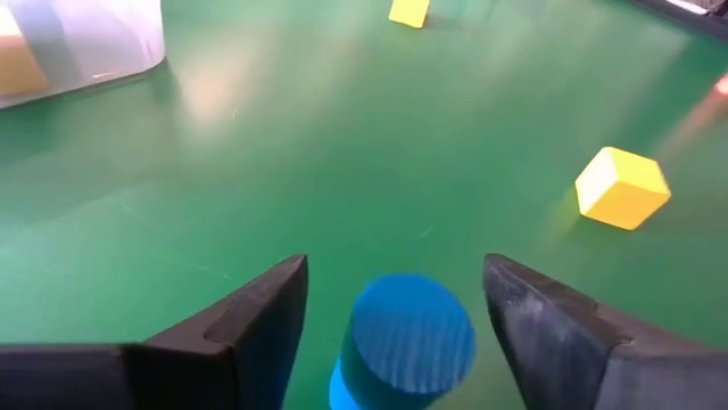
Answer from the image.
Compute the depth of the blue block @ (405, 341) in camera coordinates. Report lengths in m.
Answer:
The blue block @ (405, 341) sits about 0.077 m away.
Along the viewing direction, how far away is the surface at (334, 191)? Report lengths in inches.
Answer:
The surface at (334, 191) sits about 7.5 in away.
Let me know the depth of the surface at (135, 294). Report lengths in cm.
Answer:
The surface at (135, 294) sits about 13.9 cm away.
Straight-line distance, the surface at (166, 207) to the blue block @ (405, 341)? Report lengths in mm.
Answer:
They're about 137 mm apart.
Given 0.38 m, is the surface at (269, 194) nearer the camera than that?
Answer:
Yes.
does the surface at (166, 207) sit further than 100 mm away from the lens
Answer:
Yes.
